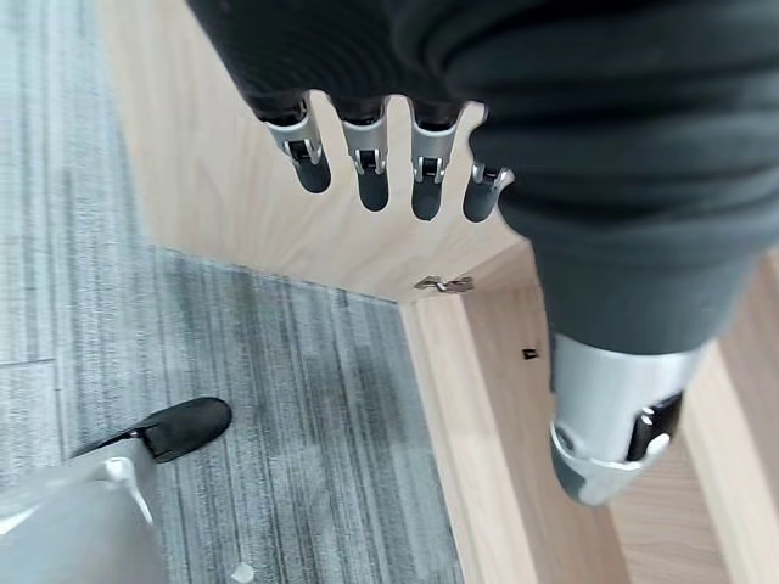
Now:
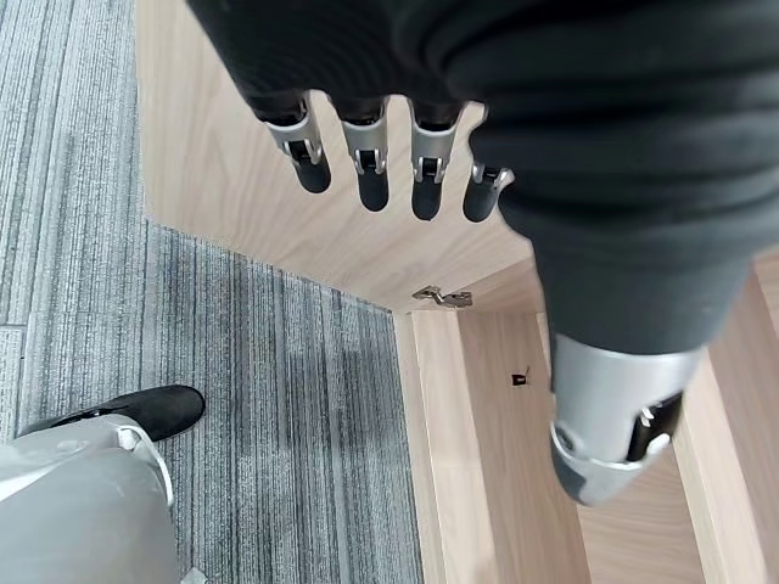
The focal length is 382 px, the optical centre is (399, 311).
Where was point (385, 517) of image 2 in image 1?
[413, 498]
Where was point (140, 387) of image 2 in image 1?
[170, 403]
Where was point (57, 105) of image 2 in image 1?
[48, 142]
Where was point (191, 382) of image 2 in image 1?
[216, 393]
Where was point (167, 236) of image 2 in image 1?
[173, 257]
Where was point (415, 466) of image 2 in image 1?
[437, 447]
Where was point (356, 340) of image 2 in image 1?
[366, 334]
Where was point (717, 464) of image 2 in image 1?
[720, 422]
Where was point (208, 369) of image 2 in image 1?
[230, 379]
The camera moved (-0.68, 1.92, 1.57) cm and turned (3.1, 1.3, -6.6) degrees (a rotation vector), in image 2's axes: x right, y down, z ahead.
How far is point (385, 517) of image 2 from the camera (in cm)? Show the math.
Match in image 1: (413, 498)
Lens distortion: small
Corrected for the turn = (413, 498) rotated by (-3.1, -1.3, 6.6) degrees = (381, 524)
Parallax in y = 524 - 517 = 7 px, too small to triangulate
Depth ~ 62.6 cm
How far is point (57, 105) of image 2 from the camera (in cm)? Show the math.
Match in image 1: (48, 142)
Lens distortion: small
Corrected for the turn = (48, 142) rotated by (-3.1, -1.3, 6.6) degrees = (62, 124)
Parallax in y = 124 - 105 = 19 px
Pixels from centre = 124 - 311 = -187 px
Depth = (focal length * move down - pixels from centre * move ahead) / parallax = (382 * 1.92 - (-187) * 1.57) / 19 = (733.44 - (-293.59)) / 19 = 1027.03 / 19 = 54.1 cm
